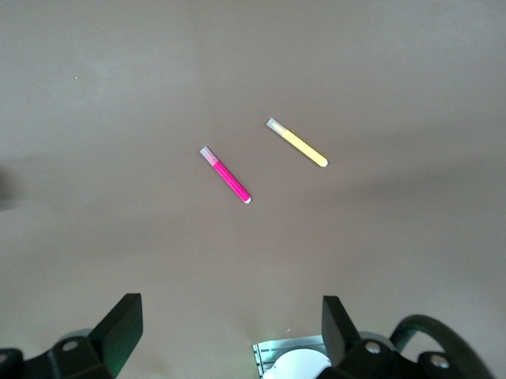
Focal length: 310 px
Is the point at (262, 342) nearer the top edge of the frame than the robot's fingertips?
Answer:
no
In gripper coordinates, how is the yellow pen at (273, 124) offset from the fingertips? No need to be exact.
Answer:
right: 5 centimeters / up: 13 centimeters / forward: 39 centimeters
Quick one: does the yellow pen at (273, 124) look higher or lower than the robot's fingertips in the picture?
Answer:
higher
